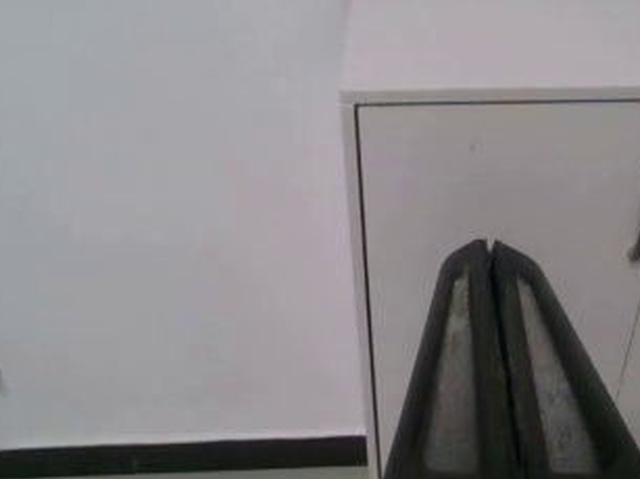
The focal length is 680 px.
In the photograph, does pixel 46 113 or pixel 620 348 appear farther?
pixel 46 113

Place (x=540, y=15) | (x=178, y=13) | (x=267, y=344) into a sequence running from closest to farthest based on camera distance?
(x=540, y=15)
(x=178, y=13)
(x=267, y=344)

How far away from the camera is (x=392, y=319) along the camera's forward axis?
0.49m

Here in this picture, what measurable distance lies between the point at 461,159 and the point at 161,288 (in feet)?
1.52

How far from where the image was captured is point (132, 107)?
2.222 feet

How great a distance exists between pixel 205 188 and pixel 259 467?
423mm

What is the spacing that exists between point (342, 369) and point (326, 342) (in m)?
0.05

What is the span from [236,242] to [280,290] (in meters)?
0.08

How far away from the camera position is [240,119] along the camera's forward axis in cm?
67.6

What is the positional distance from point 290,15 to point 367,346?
0.30m

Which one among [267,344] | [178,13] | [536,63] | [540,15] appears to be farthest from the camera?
[267,344]

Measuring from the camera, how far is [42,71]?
66.6cm

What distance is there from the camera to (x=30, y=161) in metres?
0.72

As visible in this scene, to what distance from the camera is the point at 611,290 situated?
18.59 inches

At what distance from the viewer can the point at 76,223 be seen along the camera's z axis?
75.3 cm

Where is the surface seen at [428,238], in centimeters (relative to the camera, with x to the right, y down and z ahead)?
(7.2, -0.1, 45.1)

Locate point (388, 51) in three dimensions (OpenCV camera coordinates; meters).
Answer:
(0.046, -0.121, 0.453)

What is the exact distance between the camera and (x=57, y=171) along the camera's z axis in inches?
28.35

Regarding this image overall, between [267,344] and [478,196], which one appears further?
[267,344]

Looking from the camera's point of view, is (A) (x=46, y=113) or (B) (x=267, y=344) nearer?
(A) (x=46, y=113)

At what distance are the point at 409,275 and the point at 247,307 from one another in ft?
1.19

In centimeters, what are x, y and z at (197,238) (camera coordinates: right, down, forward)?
(-12.5, 0.1, 75.2)

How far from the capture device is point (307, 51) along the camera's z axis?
2.082ft
